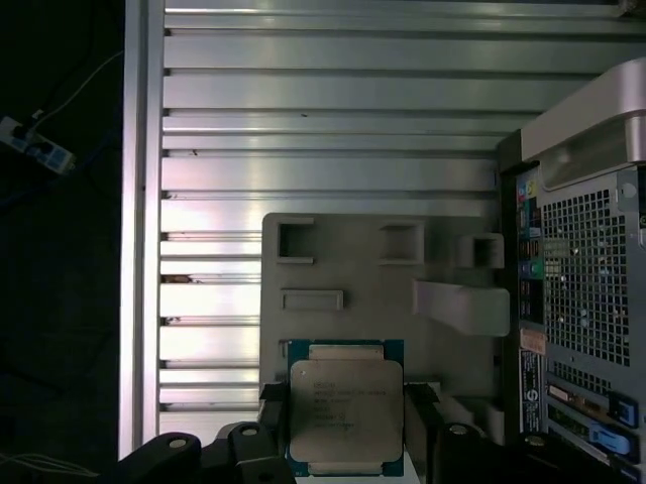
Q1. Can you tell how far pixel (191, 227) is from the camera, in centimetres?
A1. About 37.5 centimetres

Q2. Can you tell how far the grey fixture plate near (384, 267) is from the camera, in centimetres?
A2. About 37.2 centimetres

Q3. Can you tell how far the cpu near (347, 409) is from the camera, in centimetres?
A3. About 14.6 centimetres

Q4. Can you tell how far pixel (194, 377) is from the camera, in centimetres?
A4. About 37.1 centimetres

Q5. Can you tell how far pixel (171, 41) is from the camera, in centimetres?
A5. About 38.3 centimetres

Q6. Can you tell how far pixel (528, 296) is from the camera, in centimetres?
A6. About 34.8 centimetres

